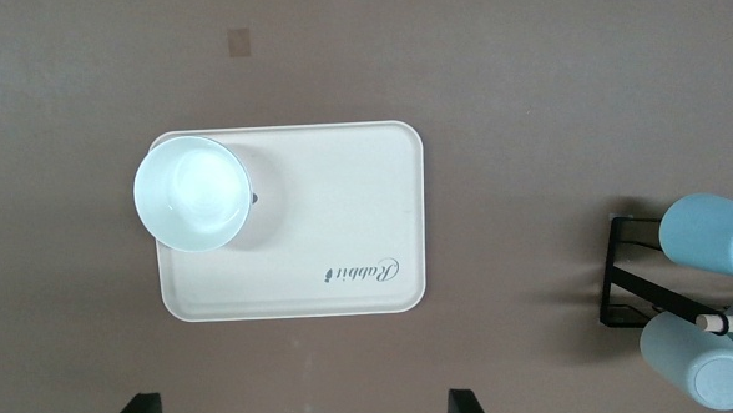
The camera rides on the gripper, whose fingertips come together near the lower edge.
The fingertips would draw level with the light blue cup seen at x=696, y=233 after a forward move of 28.6 cm.
